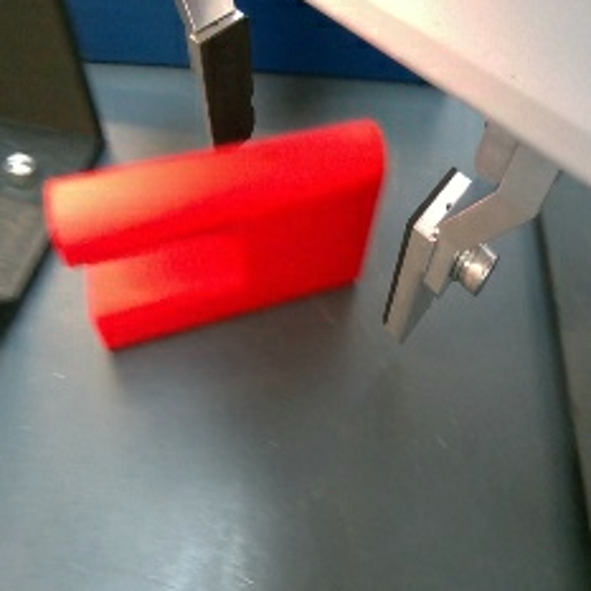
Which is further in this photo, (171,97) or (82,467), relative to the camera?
(171,97)

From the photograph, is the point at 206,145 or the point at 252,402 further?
the point at 206,145

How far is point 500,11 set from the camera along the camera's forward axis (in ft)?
0.206

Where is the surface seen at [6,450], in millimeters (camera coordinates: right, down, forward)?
(-95, 38, 128)

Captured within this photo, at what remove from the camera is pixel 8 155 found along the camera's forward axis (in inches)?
6.92

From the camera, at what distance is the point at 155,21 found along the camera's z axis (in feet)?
0.681

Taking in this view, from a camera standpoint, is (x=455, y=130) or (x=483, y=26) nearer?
(x=483, y=26)

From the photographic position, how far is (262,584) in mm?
117

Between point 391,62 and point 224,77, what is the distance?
11.4 cm

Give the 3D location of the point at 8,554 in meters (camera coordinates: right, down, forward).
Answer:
(-0.085, 0.057, 0.115)

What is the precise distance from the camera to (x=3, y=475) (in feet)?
0.407

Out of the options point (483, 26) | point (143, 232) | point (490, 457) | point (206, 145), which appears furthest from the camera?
point (206, 145)

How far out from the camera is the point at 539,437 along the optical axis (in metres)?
0.143

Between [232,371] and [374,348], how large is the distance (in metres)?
0.055

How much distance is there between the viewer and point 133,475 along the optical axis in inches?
5.01

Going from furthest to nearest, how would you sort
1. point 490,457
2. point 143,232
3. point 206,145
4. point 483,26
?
point 206,145
point 490,457
point 143,232
point 483,26

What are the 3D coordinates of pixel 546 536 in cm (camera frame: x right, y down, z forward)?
(8.1, 5.8, 12.8)

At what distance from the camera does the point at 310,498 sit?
128 mm

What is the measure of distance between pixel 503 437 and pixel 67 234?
0.150 meters

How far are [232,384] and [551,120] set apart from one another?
11.3 cm

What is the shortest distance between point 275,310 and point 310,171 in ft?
0.168

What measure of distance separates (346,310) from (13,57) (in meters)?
0.161

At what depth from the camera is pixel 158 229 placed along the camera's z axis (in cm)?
11.3
